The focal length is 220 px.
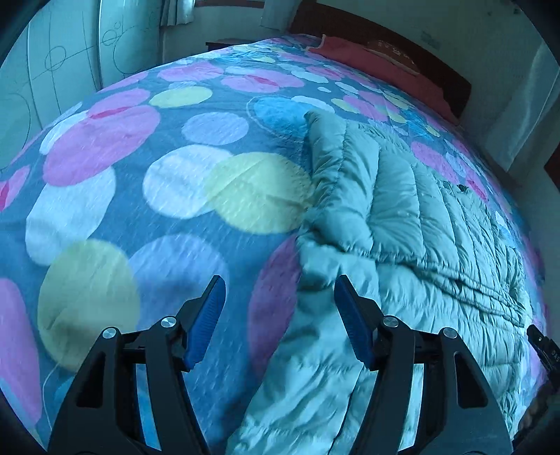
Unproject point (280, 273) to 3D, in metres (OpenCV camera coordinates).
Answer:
(0.000, 0.034, 0.150)

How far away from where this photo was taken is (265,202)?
18.3cm

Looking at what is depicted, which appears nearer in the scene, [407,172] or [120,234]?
[120,234]

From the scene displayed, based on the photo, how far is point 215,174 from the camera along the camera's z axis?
0.186 meters

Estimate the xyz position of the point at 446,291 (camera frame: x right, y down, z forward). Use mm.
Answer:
(153, 60, 149)

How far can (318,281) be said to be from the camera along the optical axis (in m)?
0.121

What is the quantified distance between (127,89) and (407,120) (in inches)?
26.97

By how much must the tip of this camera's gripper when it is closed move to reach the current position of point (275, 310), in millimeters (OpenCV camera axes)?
(-3, 21, 3)

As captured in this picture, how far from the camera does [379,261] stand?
149 millimetres

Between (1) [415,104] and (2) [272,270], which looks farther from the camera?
(1) [415,104]

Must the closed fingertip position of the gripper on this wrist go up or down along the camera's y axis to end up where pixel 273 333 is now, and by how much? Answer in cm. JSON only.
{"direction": "down", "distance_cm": 3.3}

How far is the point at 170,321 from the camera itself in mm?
72

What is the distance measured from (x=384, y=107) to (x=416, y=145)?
0.610 feet

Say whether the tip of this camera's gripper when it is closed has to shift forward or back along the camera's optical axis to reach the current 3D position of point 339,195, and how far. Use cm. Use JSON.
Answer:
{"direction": "forward", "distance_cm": 3.2}

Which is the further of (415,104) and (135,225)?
(415,104)

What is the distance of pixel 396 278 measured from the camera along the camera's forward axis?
14.2 centimetres

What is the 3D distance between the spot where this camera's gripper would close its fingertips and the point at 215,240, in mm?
57

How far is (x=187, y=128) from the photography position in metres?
0.215

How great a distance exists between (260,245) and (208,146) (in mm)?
123

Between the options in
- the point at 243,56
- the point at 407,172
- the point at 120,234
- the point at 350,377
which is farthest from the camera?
the point at 243,56

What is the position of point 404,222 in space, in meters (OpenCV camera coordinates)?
(0.107, -0.004, 0.165)

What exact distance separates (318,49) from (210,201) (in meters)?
1.282

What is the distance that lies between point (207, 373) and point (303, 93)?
0.459m

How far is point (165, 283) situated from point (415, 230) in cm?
20.0

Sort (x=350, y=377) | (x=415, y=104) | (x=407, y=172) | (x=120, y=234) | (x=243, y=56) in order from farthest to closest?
1. (x=415, y=104)
2. (x=243, y=56)
3. (x=407, y=172)
4. (x=120, y=234)
5. (x=350, y=377)

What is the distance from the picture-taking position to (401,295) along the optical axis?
13.3 cm

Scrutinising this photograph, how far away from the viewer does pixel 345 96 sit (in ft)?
1.451
